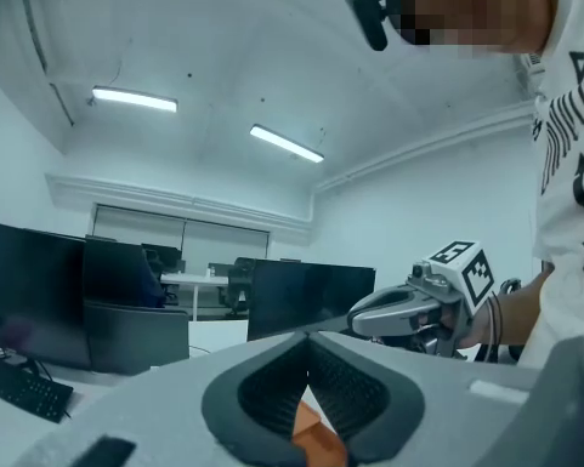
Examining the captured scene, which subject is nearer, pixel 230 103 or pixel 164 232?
pixel 230 103

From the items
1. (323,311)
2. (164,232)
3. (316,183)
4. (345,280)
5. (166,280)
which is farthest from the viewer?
(316,183)

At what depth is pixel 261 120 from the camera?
2.812 meters

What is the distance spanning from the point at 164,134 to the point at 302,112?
260.4 cm

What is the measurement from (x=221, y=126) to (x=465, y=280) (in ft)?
12.142

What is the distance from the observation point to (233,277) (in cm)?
293.0

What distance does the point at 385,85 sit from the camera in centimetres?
183.0

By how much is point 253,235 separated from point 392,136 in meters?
3.359

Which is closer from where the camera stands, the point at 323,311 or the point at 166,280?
the point at 323,311

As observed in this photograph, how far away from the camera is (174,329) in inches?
21.08

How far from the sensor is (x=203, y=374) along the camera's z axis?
0.063 meters

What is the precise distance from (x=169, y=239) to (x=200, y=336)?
9.790 ft

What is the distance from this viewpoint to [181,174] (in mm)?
3149

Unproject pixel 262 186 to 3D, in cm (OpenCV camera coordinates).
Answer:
(-63.6, -103.1, 393.3)

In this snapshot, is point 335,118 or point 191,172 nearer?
point 335,118

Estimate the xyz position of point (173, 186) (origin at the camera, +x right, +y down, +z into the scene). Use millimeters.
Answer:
(-2197, -889, 3075)

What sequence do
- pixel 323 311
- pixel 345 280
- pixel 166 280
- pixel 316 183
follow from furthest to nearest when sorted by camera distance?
pixel 316 183 > pixel 166 280 > pixel 345 280 > pixel 323 311

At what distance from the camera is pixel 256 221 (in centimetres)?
366.5

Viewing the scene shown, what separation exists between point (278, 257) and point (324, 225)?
4.208ft

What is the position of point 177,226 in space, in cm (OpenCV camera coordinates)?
(-221.6, -16.1, 329.8)

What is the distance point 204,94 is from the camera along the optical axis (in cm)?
225.5

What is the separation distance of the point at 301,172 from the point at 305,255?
2.013 m

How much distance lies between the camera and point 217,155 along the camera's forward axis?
136.37 inches
